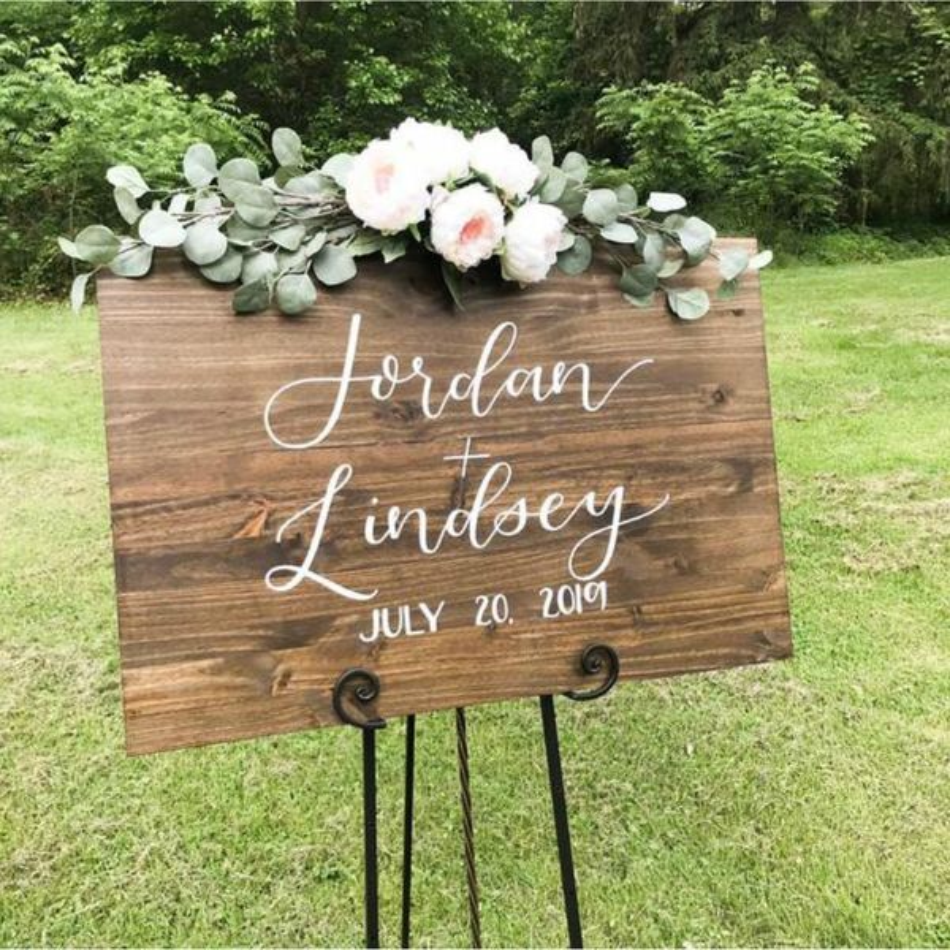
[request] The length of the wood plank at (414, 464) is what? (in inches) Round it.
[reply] 34 in
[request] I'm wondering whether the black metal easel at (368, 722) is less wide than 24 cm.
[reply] no
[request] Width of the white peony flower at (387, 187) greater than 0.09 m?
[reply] yes
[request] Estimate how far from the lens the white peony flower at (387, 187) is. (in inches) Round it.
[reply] 73 in
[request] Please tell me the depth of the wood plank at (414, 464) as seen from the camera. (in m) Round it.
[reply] 1.93 m
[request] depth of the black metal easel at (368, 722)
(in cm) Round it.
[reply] 189 cm
